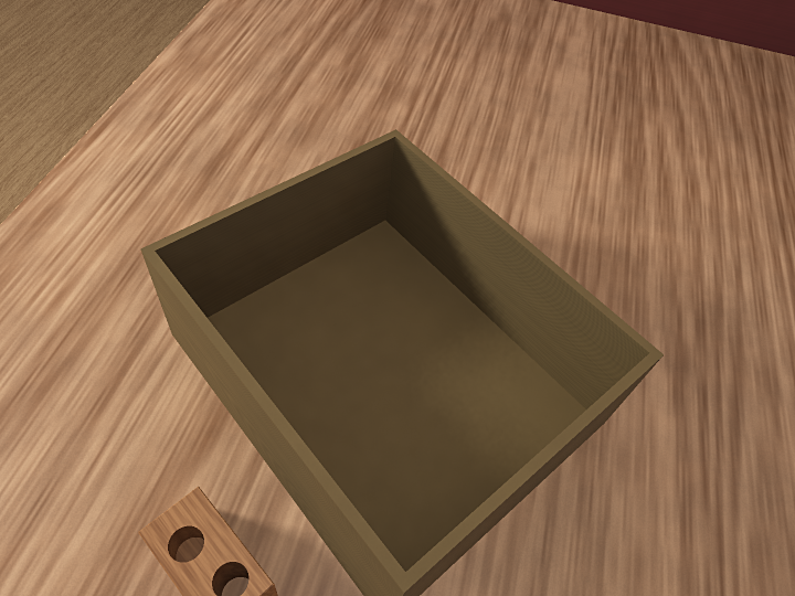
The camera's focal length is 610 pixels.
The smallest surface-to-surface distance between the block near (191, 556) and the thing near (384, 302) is 3 cm.
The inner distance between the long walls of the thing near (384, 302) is 16 cm.
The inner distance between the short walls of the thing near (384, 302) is 20 cm.
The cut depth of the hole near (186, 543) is 2 cm.
